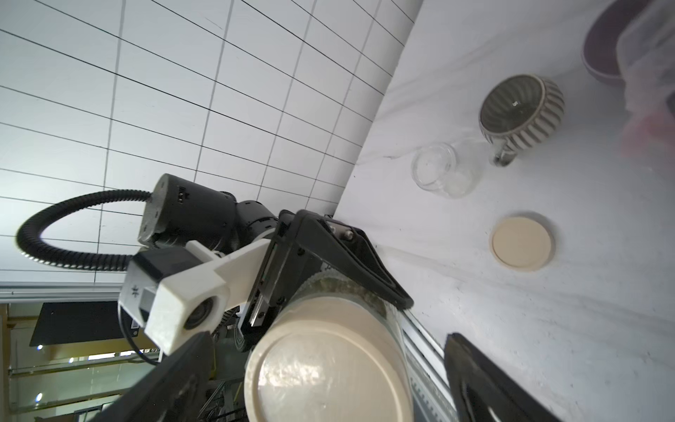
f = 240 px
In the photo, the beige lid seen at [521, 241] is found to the right of the gripper.
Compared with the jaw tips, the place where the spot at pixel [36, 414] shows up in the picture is lower.
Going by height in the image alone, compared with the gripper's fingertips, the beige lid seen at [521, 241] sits higher.
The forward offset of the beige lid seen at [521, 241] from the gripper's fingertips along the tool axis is 25.0 centimetres.
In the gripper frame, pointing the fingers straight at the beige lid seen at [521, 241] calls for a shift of 29.9 centimetres to the right and 11.6 centimetres down.
